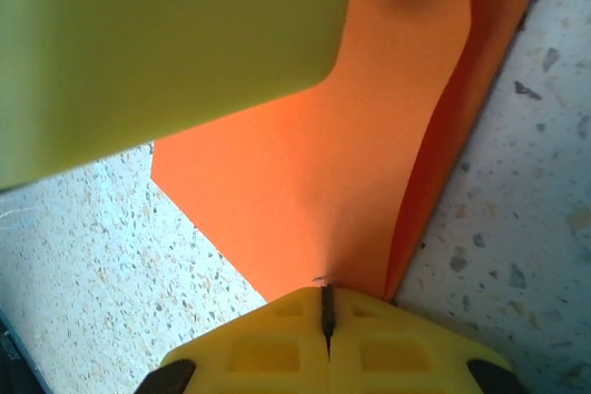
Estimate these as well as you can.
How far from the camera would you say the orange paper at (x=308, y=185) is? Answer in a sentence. Along the camera's viewing axis, the orange paper is 0.092 m out.
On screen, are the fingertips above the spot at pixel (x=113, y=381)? Yes.
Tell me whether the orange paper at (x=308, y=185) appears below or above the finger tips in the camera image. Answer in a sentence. The orange paper at (x=308, y=185) appears above the finger tips in the camera image.
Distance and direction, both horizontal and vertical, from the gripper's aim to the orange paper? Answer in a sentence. Lining the jaws up with the orange paper requires a translation of 0.005 m left and 0.025 m up.
